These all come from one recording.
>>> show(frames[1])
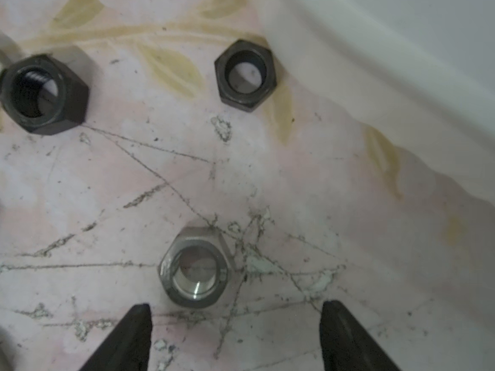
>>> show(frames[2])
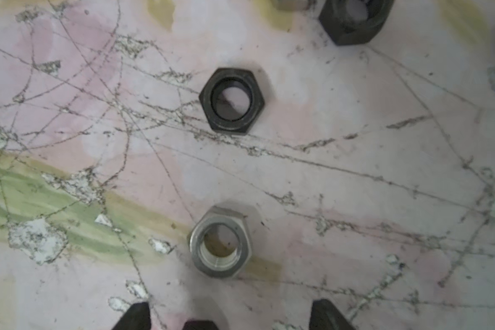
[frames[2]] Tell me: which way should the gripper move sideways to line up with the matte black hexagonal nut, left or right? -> right
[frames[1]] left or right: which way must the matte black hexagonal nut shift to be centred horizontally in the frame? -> right
